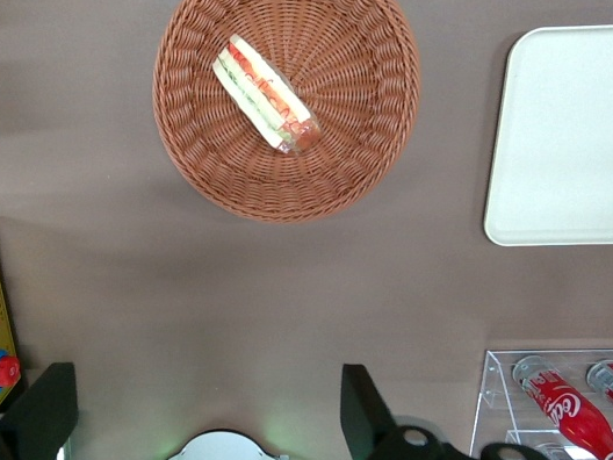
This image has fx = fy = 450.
Is the gripper to the left of the basket at [358, 162] in the image? Yes
Please estimate how far the basket at [358, 162] lies ahead of the gripper tips along its pointing axis. 0.395 meters
Up or down in my own frame, to aim at the basket at [358, 162]? Up
